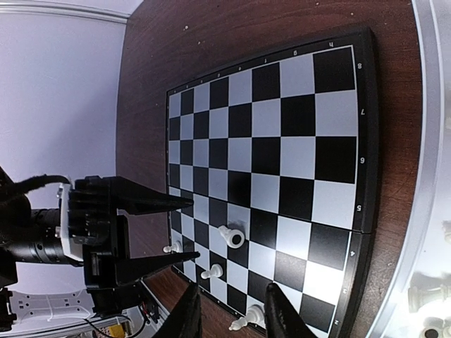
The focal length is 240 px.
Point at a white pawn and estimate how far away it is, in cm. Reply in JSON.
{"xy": [216, 271], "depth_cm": 24.9}
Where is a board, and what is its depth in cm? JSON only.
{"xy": [273, 140], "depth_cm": 19.4}
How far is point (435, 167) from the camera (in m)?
0.110
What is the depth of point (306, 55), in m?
0.164
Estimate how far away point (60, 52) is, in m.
0.508
